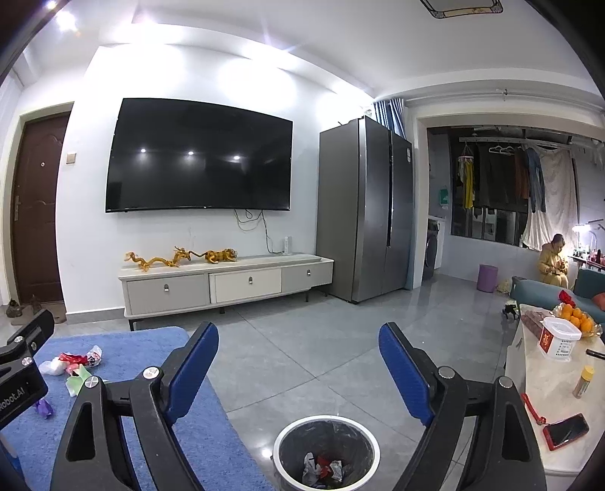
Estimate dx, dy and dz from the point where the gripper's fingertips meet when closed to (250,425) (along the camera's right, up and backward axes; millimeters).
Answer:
(-181, -574, -576)

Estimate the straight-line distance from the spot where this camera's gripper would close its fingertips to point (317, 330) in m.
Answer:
1.489

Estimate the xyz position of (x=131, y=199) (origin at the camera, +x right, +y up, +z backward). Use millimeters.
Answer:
(-1139, 432, -1242)

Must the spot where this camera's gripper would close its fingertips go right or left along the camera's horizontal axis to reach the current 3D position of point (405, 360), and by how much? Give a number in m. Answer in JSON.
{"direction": "right", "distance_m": 0.046}

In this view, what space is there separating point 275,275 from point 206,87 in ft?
5.628

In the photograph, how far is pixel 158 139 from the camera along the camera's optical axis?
1.252 metres

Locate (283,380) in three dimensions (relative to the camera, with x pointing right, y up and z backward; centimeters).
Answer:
(-7.5, -55.8, -101.2)

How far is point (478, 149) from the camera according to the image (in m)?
2.381

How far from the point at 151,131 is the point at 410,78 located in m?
2.698

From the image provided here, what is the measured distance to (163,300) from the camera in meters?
1.323

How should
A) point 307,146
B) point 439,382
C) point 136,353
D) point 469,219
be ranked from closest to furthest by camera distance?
1. point 439,382
2. point 136,353
3. point 307,146
4. point 469,219

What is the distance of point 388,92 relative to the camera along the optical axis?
6.913 feet

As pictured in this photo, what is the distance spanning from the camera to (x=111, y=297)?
1294 mm

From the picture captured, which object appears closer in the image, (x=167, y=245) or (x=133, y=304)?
(x=133, y=304)

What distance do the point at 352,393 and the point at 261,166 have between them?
5.721 ft

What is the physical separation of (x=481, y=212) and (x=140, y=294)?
4276 millimetres

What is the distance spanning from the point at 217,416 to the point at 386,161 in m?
2.259

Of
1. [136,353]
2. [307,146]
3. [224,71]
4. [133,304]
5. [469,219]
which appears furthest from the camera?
[469,219]

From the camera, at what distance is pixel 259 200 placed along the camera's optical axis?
1.858 m

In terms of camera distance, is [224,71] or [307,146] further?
[307,146]

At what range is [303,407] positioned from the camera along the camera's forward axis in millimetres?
828

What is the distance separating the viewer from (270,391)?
924 mm

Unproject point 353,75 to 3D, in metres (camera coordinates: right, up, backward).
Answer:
(0.650, 2.223, -2.022)

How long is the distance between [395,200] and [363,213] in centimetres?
51.9

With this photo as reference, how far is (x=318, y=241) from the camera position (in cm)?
235.0

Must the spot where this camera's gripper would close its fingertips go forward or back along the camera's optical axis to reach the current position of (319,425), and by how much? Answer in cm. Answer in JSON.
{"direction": "forward", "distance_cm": 36.4}

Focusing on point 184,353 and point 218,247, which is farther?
point 218,247
